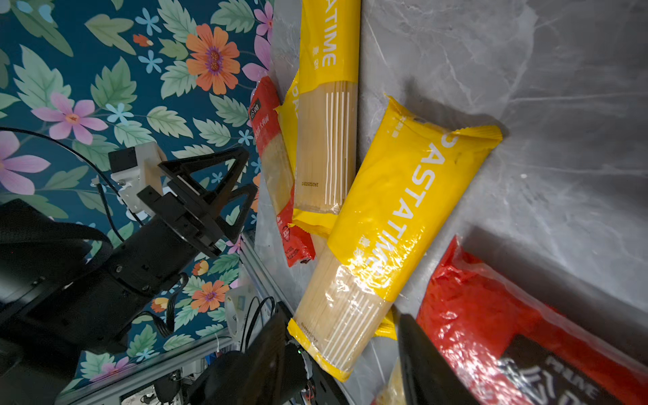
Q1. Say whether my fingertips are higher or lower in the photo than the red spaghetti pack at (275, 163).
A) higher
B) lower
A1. B

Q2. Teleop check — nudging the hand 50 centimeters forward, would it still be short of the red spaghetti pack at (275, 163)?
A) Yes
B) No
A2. B

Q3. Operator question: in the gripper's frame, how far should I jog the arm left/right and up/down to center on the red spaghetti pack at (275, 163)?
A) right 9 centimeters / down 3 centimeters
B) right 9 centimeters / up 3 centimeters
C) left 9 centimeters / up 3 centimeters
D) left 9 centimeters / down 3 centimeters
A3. D

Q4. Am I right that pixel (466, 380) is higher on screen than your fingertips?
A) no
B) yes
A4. A

